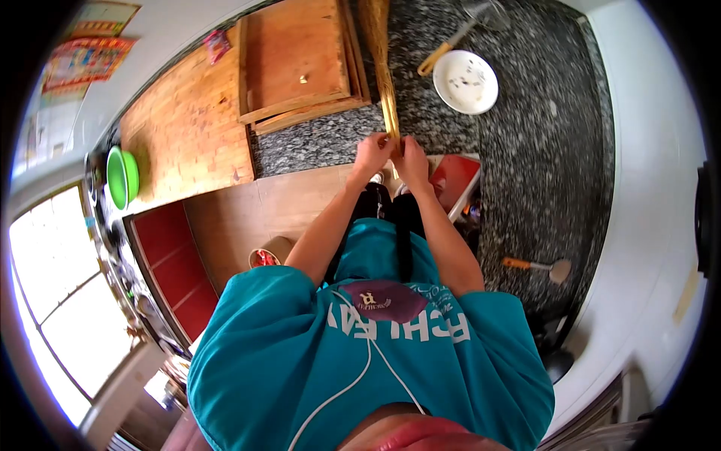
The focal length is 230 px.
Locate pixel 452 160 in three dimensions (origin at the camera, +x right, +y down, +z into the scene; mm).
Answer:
(535, -356, 1247)

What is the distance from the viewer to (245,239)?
1.625m

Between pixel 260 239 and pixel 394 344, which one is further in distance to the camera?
pixel 260 239

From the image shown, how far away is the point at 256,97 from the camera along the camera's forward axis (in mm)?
500

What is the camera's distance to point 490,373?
7.43 inches

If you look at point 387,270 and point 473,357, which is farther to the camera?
point 387,270

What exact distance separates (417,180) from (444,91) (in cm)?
26.8

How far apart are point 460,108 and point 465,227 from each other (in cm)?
83.5

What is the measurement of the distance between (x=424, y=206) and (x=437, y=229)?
63mm

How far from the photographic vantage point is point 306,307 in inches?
12.05

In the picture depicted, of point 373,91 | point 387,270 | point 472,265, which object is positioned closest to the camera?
point 472,265

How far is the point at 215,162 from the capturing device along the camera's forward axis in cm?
64.4

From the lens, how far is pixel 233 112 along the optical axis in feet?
1.881

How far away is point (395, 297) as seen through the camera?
1.059ft

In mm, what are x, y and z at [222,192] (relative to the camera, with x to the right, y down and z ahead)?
(-1012, -207, 1444)

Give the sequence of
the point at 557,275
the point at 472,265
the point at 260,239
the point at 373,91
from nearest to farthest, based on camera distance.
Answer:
the point at 472,265 < the point at 373,91 < the point at 557,275 < the point at 260,239

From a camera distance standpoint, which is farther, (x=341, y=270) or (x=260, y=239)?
(x=260, y=239)

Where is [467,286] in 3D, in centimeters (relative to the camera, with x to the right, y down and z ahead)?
(17.9, 11.1, 34.8)

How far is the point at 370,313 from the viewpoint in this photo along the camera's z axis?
0.974 feet

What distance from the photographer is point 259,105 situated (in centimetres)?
50.7

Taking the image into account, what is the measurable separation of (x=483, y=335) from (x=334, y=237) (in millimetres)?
301

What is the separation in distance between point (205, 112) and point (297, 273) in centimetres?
66.1

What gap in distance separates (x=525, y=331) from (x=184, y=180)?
3.479ft
